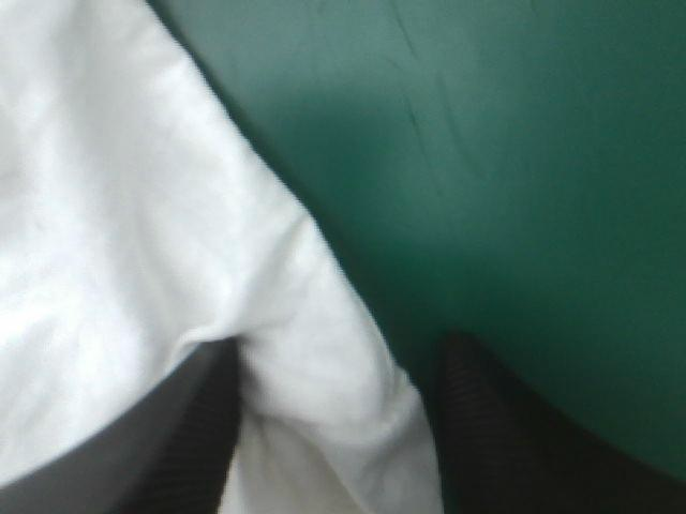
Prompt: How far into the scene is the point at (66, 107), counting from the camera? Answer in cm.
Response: Around 10.6 centimeters

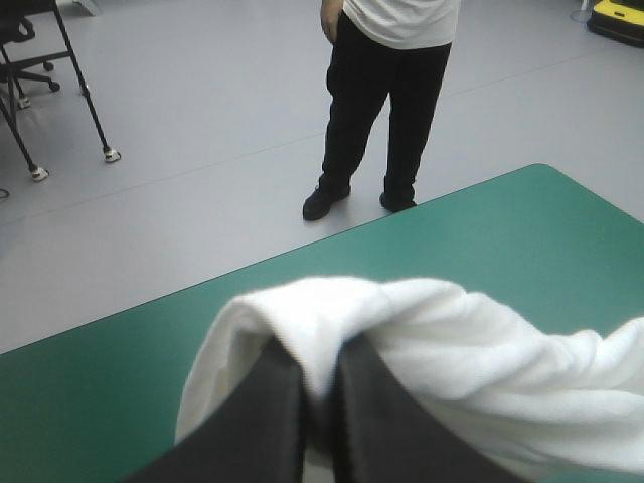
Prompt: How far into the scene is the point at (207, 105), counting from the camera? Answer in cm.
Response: Around 305.0 centimeters

